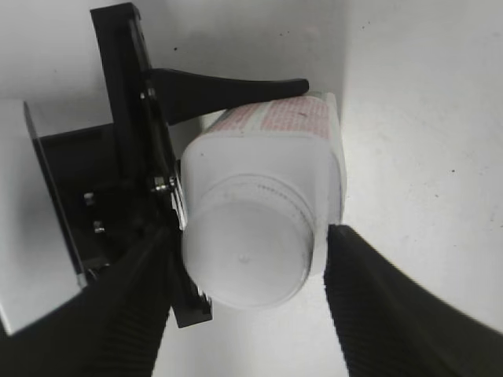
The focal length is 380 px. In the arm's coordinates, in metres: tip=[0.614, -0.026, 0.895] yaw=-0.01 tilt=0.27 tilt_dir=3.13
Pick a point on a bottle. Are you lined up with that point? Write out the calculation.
Bottle: at (264, 172)
Spot straight below the gripper: (249, 255)
Gap right in the image ≈ 0.003 m
Gap up in the image ≈ 0.025 m
Image right, in the arm's axes = (cos(yaw), sin(yaw)) = (cos(-0.01), sin(-0.01)) = (1.000, -0.010)
Image up, in the arm's axes = (-sin(yaw), cos(yaw)) = (0.010, 1.000)
Move = gap right * image right + gap up * image up = 0.003 * (1.000, -0.010) + 0.025 * (0.010, 1.000) = (0.003, 0.025) m
New position = tip + move = (0.614, -0.026) + (0.003, 0.025) = (0.617, -0.001) m
Distance to move = sqrt(0.003^2 + 0.025^2) = 0.025 m
Lined up (within 0.02 m)? 0.025 >= 0.02, so no
